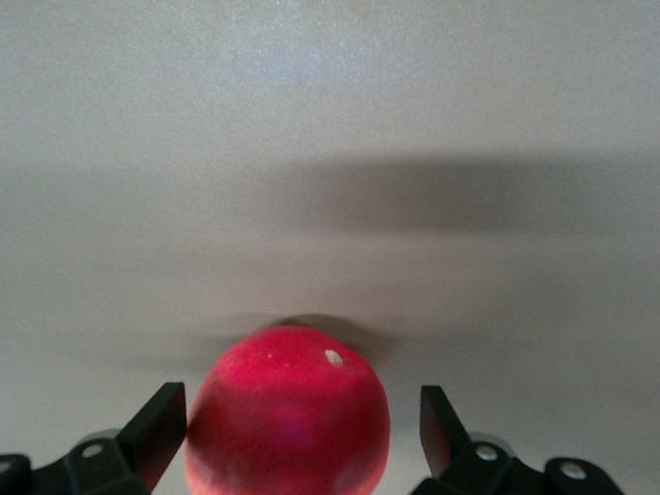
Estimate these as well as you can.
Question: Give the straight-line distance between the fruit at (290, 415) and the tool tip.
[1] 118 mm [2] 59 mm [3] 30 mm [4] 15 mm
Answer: 3

